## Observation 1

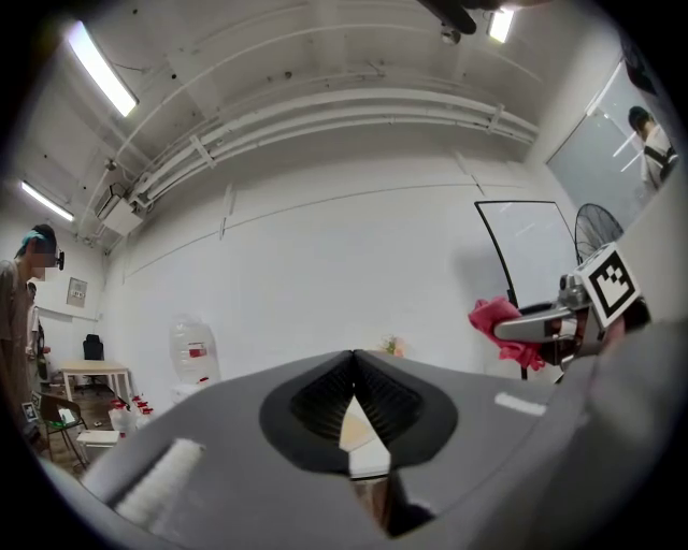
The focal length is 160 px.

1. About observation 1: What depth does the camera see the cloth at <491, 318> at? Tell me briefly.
Looks like 0.166 meters.
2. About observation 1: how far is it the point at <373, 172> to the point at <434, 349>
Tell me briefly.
roughly 1.482 meters
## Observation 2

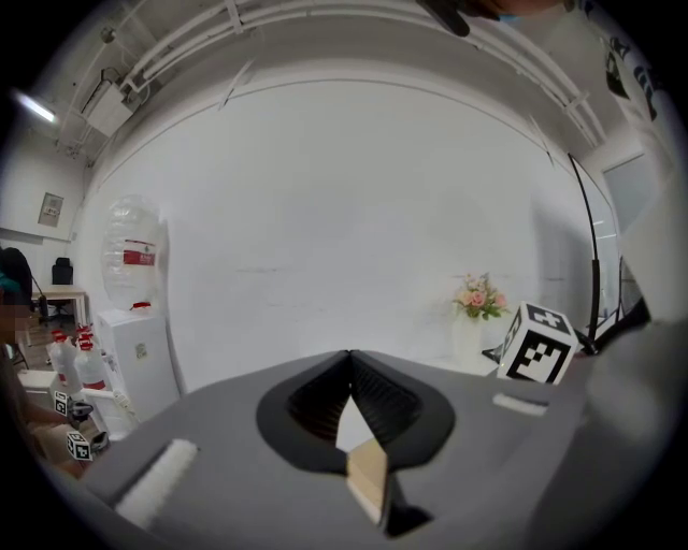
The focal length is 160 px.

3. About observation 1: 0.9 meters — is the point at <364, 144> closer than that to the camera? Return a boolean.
false
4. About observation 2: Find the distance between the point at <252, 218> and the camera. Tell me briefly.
Roughly 0.532 meters.
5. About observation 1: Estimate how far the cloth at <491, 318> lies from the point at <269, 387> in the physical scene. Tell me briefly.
About 0.250 meters.
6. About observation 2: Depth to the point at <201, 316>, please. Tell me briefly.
Maybe 0.510 meters.
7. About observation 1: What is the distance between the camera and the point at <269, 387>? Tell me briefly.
Approximately 0.060 meters.
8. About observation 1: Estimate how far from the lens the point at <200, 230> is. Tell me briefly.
It's roughly 1.308 meters from the lens.
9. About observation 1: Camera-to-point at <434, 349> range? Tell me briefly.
It's roughly 0.866 meters from the lens.
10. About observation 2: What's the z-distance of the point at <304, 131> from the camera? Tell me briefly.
The camera is 0.551 meters from the point at <304, 131>.
